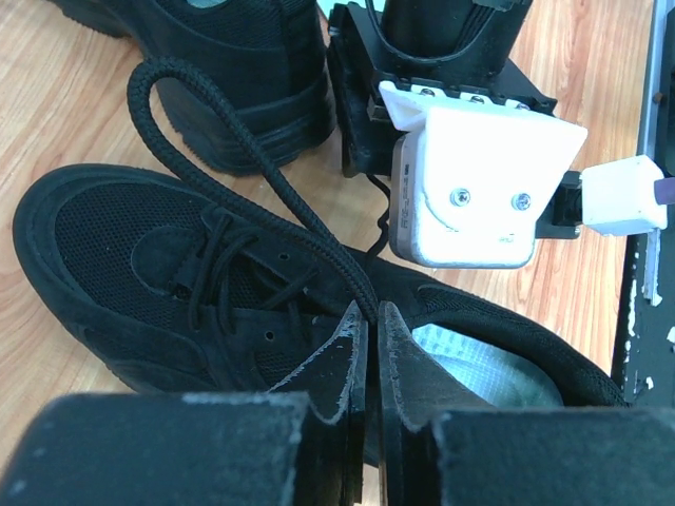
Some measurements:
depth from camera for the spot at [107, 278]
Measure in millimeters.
194 mm

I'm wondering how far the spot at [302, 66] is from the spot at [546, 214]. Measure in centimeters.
14.4 cm

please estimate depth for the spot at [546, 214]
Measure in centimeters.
13.5 cm

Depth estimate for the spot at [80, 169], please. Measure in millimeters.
209 mm

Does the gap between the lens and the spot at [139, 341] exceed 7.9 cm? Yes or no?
Yes

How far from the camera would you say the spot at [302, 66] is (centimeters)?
22.4 cm

